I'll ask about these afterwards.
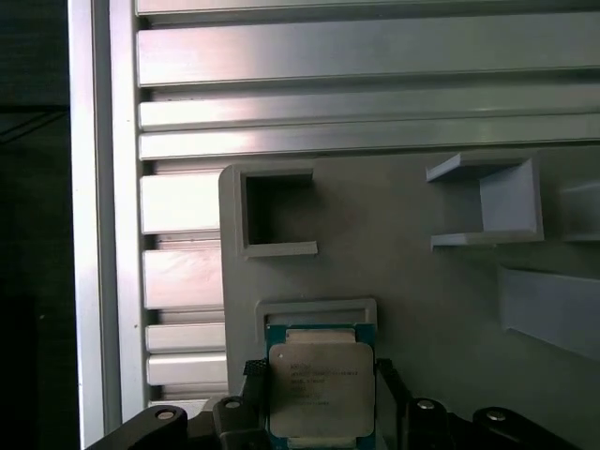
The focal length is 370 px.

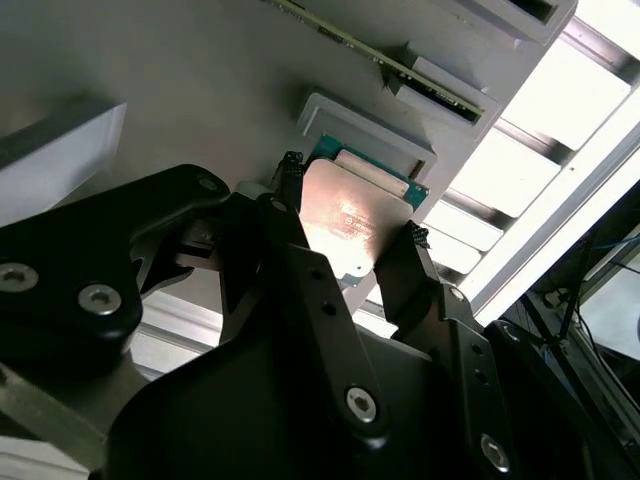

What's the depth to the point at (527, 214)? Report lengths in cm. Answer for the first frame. 15.5 centimetres.
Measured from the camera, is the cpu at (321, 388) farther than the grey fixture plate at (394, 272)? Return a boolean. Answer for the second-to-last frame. False
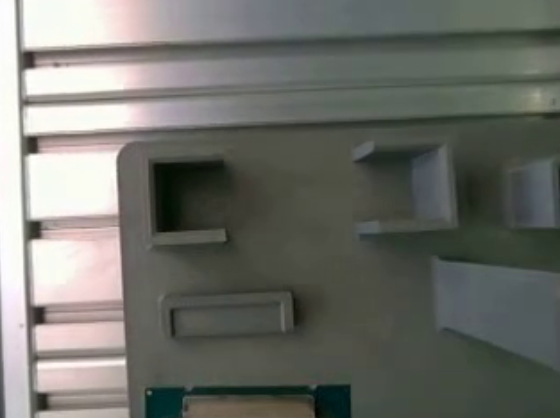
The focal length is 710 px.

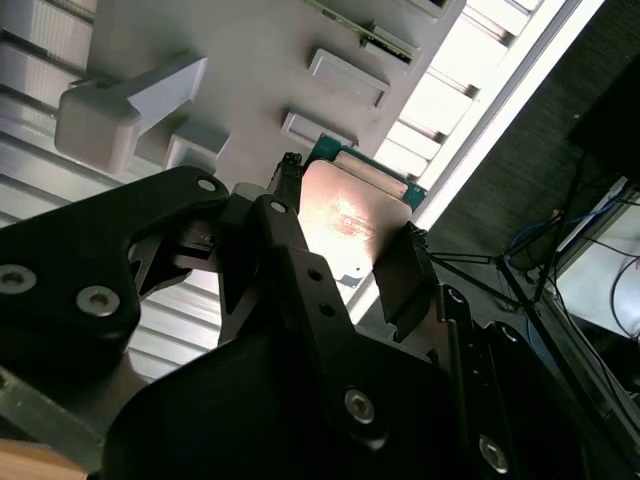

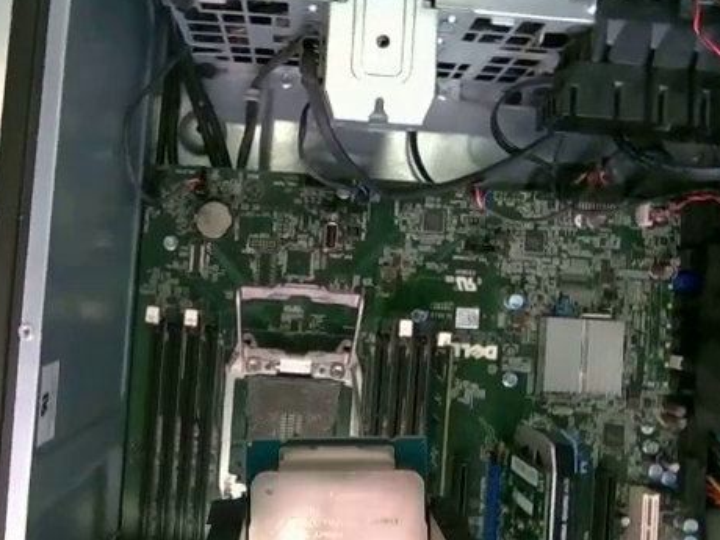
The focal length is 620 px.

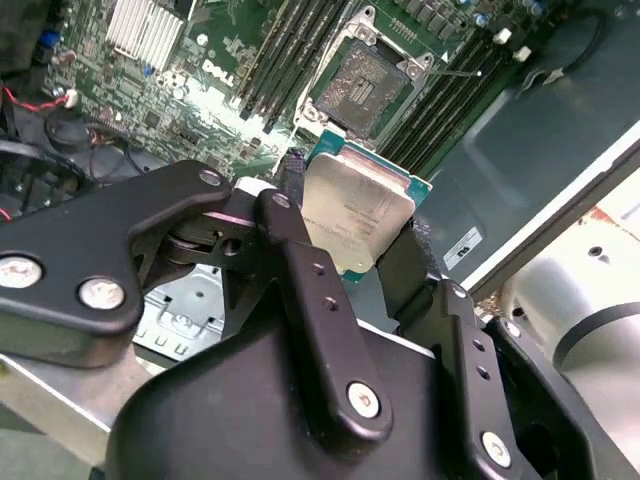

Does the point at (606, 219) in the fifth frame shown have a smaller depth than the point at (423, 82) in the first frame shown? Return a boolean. False
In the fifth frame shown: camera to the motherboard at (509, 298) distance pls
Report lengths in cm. 35.7 centimetres.
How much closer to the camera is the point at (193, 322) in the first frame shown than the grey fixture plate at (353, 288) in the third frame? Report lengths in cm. 13.1 centimetres.
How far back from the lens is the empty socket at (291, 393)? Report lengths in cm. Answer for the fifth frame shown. 34.0 centimetres.
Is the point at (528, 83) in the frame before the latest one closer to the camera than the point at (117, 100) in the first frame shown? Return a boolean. False
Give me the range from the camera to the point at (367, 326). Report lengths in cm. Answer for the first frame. 16.3 centimetres.
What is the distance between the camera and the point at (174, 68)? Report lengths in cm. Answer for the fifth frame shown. 35.5 centimetres.
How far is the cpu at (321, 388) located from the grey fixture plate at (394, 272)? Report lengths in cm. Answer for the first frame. 7.1 centimetres.
